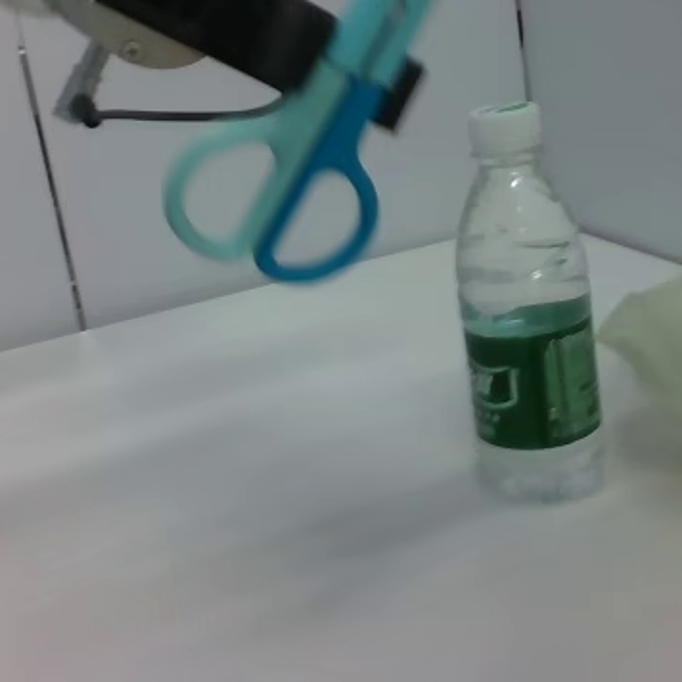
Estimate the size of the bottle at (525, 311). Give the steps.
Real size: about 17.9 cm
Opposite edges: (507, 107), (543, 500)
Size in pixels = sqrt((543 - 507)^2 + (500 - 107)^2) = 395 px
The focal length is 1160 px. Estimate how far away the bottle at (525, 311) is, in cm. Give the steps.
Distance = focal length * real size / size in pixels = 1160 * 17.9 / 395 = 52.6 cm
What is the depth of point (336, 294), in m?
0.895
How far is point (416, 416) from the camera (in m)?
0.645
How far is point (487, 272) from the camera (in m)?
0.507
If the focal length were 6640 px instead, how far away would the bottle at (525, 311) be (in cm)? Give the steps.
Distance = focal length * real size / size in pixels = 6640 * 17.9 / 395 = 300.9 cm
